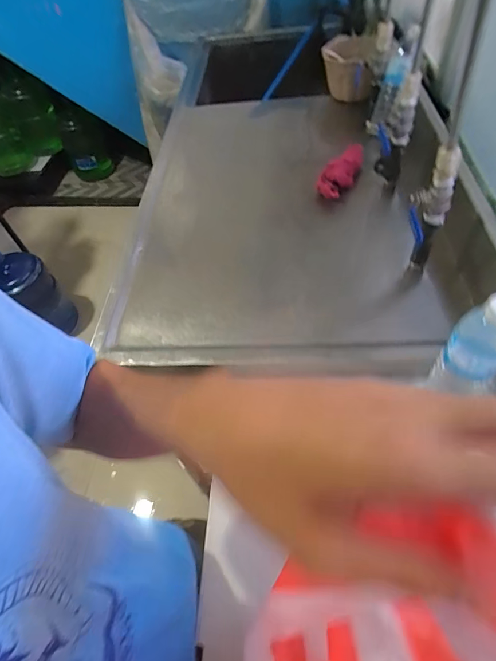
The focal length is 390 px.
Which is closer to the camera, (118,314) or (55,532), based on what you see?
(55,532)

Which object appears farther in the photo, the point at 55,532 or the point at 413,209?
the point at 413,209

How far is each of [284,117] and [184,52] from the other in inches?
29.21

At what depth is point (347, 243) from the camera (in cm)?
102.5

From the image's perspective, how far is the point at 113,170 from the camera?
2422mm

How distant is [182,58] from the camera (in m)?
1.55

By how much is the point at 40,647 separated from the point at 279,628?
12.6 centimetres

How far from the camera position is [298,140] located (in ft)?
3.80

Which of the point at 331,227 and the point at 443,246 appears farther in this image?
the point at 331,227

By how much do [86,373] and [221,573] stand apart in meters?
0.30

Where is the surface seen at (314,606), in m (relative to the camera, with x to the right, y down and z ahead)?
(0.032, 0.133, 0.185)

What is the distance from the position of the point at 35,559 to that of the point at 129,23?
1.88 meters

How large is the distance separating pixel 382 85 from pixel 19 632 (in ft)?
3.31

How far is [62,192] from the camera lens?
242.4 cm

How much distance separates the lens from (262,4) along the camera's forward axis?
1.36m

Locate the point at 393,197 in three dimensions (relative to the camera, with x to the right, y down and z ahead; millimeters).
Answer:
(311, -286, 827)

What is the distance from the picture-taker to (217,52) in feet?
4.63

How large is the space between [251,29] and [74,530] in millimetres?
1776

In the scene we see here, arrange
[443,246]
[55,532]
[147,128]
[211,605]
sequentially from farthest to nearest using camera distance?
[147,128]
[443,246]
[211,605]
[55,532]

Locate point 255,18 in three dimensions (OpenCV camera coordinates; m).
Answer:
(0.026, -1.133, 1.400)

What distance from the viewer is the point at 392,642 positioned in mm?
181

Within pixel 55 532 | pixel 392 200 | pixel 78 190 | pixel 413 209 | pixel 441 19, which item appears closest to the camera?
pixel 55 532

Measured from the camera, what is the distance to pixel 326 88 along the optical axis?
0.98 metres
